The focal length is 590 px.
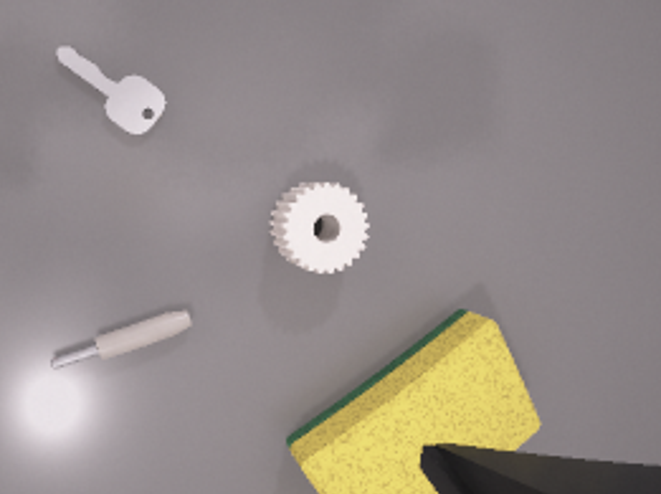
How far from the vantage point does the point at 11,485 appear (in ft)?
0.62

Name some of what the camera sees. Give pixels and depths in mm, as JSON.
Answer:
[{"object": "gear", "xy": [333, 229], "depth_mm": 207}, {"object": "key", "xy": [120, 95], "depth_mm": 186}, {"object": "sponge", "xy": [406, 414], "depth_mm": 208}, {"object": "plug", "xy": [130, 338], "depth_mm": 191}]

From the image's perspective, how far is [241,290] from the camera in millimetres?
210

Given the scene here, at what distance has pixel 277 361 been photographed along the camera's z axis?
0.713ft

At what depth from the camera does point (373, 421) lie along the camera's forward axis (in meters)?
0.20

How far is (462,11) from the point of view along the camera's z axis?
0.23 meters

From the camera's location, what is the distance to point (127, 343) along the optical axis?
191 millimetres

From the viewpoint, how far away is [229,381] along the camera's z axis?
212 millimetres

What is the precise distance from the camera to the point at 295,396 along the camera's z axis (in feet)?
0.73
